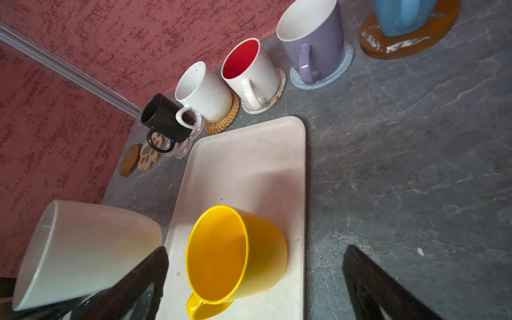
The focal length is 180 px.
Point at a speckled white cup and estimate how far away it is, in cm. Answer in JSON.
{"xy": [203, 95], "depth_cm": 34.5}
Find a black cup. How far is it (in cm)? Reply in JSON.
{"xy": [159, 114], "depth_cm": 40.5}
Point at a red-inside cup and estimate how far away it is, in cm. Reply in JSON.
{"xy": [239, 60], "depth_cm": 34.6}
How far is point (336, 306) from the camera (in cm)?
18.8
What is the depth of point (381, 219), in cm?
19.5
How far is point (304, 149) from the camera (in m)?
0.26
